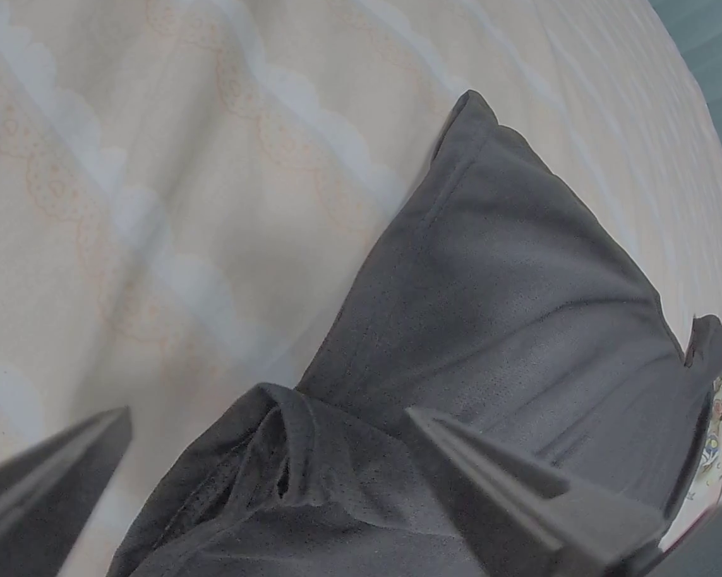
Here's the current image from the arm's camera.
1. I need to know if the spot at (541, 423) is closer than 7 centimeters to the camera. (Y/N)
N
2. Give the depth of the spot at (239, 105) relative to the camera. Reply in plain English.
Around 9.8 centimeters.
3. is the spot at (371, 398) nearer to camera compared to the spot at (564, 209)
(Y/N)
Y
